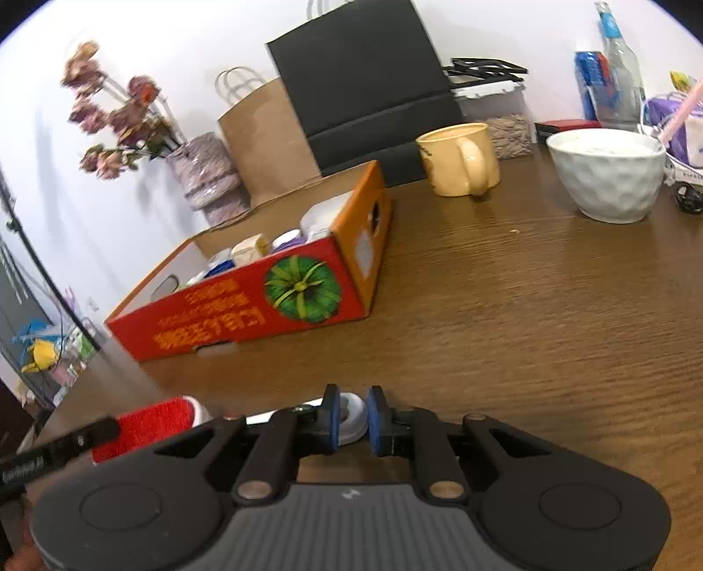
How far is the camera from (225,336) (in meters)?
0.283

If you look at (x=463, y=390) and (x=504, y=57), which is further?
(x=504, y=57)

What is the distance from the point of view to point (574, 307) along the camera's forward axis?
6.66 inches

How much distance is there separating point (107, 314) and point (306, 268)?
5.551ft

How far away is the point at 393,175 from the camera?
49.2 centimetres

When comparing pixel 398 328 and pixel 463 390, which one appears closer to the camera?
pixel 463 390

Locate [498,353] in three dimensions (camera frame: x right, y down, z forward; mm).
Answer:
(82, 21, 171)

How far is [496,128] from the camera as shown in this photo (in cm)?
40.5

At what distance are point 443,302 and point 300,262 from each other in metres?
0.103

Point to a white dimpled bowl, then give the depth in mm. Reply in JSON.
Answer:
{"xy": [608, 175], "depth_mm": 175}

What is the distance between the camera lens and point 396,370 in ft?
0.630

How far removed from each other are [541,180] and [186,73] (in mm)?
760

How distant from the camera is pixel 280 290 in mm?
235

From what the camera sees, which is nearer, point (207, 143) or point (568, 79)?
point (568, 79)

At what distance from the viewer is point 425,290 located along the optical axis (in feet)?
0.804

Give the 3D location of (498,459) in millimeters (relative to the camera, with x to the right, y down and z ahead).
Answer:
(33, 33, 65)

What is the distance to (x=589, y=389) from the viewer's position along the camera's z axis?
0.417ft

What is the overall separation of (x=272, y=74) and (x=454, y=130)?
0.403 metres

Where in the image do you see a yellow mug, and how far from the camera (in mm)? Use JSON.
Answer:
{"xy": [459, 158], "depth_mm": 330}
